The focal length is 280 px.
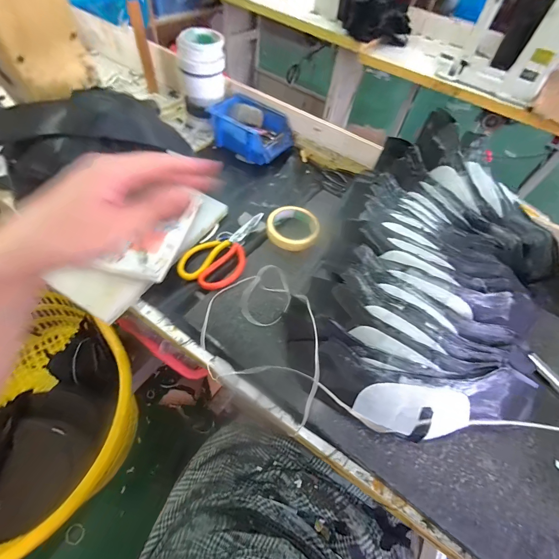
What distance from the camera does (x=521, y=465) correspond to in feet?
1.17

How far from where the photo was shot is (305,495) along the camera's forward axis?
38.2 centimetres

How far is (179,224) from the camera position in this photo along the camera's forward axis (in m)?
0.51

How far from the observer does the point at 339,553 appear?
36.3 centimetres

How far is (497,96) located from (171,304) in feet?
4.99

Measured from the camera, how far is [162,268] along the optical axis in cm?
45.0

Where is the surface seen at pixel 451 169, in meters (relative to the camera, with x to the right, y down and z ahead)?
(0.325, -0.207, 0.531)

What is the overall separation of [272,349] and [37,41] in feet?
2.20

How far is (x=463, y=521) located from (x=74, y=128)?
73.3 centimetres

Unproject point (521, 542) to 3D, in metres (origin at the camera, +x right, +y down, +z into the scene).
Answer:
(0.270, 0.294, 0.314)

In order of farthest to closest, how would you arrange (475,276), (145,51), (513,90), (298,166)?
(513,90)
(145,51)
(298,166)
(475,276)

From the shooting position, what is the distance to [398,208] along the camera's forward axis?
521mm

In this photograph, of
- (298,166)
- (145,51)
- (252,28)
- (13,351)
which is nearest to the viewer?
(13,351)

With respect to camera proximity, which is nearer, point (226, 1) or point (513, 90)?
point (513, 90)

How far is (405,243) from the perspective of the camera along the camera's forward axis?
0.46m

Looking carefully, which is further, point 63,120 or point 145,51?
point 145,51

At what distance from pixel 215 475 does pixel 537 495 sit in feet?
1.34

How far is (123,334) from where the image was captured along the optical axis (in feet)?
3.31

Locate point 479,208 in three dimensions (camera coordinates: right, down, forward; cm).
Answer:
(35.6, -12.6, 50.1)

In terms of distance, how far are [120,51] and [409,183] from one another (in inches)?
41.30

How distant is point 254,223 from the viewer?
0.56 m

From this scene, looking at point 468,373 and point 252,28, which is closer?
point 468,373

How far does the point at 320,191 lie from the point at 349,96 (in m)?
1.66
